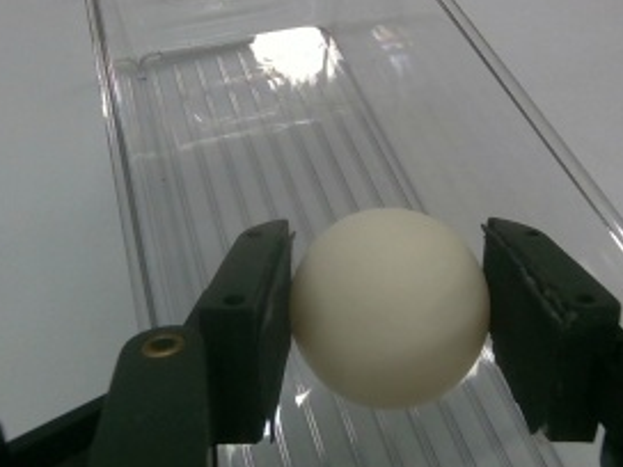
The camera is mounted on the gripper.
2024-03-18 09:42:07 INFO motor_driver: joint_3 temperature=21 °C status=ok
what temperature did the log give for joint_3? the log gives 21 °C for joint_3.
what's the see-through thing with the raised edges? a clear plastic tray
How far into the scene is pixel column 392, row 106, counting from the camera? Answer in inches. Approximately 8.4 inches.
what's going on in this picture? a dark gripper is holding a smooth off-white ball above a clear plastic tray on a pale surface.
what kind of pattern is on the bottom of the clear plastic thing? it has a row of straight, parallel ridges running along it.
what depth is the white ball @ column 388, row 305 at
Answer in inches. Approximately 3.2 inches.
